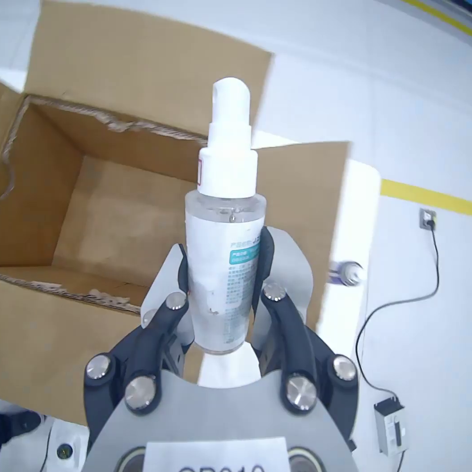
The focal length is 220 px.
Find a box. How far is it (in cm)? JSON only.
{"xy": [31, 178], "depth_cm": 30.8}
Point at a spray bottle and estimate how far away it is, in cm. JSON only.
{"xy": [224, 178], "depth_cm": 8.6}
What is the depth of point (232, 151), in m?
0.09
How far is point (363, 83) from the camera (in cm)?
122.2
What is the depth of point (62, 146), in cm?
35.3
